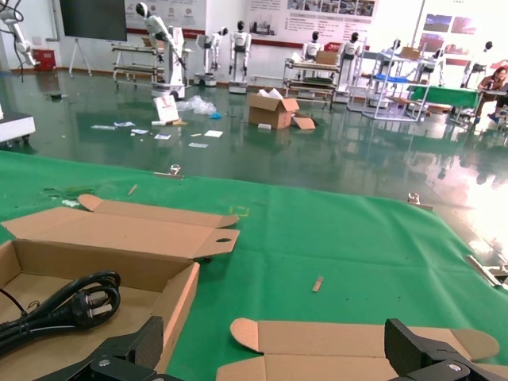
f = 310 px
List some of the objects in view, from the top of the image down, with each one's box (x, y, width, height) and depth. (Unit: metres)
- white humanoid robot: [0, 0, 37, 145]; 2.540 m
- black display screen: [60, 0, 67, 41]; 5.417 m
- white humanoid robot: [136, 2, 50, 98]; 4.848 m
- white humanoid robot: [229, 21, 23, 73]; 5.544 m
- white humanoid robot: [194, 27, 35, 60]; 5.692 m
- white humanoid robot: [298, 32, 26, 47]; 5.522 m
- white humanoid robot: [336, 33, 25, 70]; 5.307 m
- white humanoid robot: [460, 41, 33, 47]; 4.954 m
- large cardboard box: [400, 47, 21, 13]; 4.999 m
- red box: [33, 49, 23, 22]; 5.554 m
- white metal cart: [362, 50, 68, 72]; 5.382 m
- large cardboard box: [316, 51, 22, 14]; 5.467 m
- white metal cart: [283, 59, 57, 49]; 5.603 m
- large cardboard box: [248, 94, 51, 35]; 4.075 m
- clear plastic bag: [176, 95, 41, 20]; 4.830 m
- open cardboard box: [0, 195, 239, 186]; 0.407 m
- black power cable: [0, 271, 121, 85]; 0.326 m
- open cardboard box: [216, 318, 292, 63]; 0.338 m

